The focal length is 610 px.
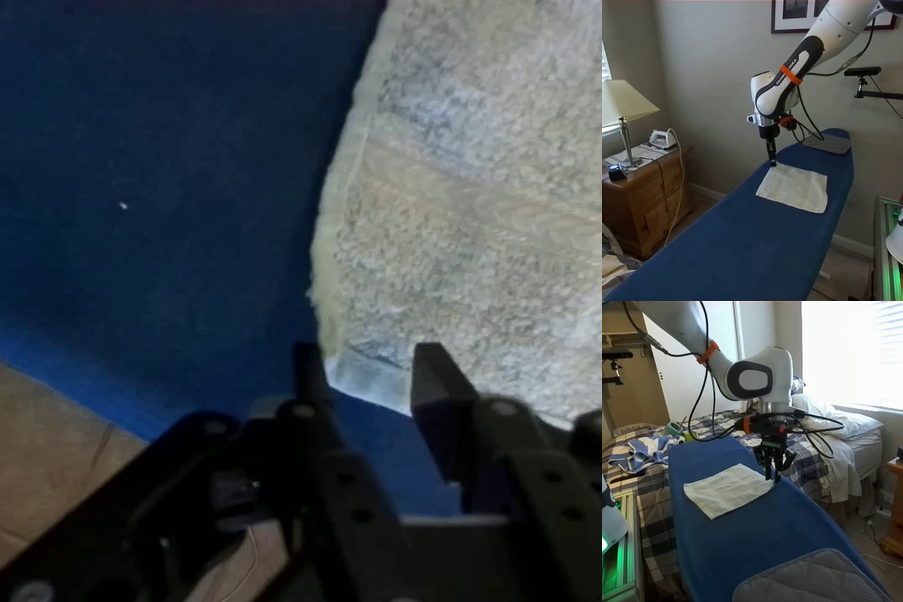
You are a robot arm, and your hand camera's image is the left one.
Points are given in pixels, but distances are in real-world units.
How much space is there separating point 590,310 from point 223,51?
129 millimetres

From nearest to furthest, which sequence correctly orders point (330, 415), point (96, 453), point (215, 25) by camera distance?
point (330, 415), point (215, 25), point (96, 453)

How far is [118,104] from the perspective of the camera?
16.7cm

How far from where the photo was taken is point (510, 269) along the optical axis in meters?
0.183

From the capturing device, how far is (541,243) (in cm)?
18.2

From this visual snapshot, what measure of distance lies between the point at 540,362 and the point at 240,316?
0.295 feet

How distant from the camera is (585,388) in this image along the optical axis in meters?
0.190

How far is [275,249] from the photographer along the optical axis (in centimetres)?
17.6

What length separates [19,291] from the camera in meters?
0.170

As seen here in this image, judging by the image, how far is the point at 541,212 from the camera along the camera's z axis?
18.1 centimetres

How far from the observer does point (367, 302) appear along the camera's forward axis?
18.0cm

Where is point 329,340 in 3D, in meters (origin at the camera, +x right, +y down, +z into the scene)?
(0.008, 0.012, 0.178)

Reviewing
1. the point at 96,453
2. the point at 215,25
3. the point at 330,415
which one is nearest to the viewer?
the point at 330,415

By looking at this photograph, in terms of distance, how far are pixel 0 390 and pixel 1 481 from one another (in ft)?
0.560

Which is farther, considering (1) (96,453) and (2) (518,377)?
(1) (96,453)

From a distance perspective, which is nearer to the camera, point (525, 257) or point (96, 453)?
point (525, 257)

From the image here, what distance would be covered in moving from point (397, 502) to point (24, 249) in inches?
5.33

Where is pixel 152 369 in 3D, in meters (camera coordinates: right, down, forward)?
(-0.044, 0.020, 0.177)

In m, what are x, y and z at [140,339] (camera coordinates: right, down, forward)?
(-0.047, 0.011, 0.175)

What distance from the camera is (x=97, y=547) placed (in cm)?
8.6

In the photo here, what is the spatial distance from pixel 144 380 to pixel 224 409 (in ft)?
0.083

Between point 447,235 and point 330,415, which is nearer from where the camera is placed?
point 330,415
